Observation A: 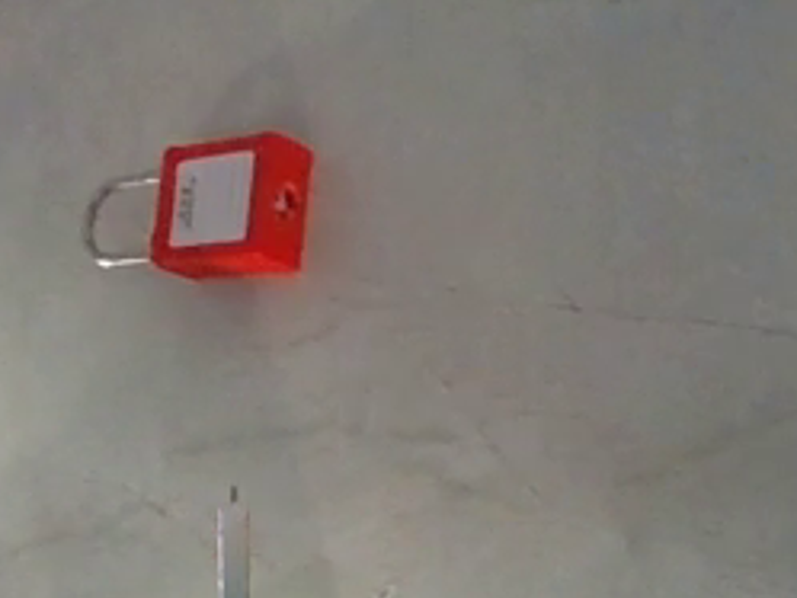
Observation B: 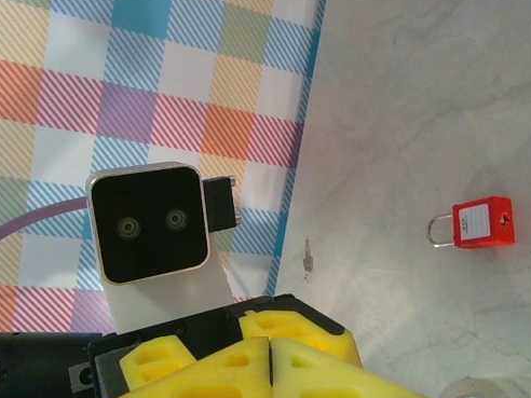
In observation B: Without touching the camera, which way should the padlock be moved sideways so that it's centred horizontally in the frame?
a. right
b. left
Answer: b
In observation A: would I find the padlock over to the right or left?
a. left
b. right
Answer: a
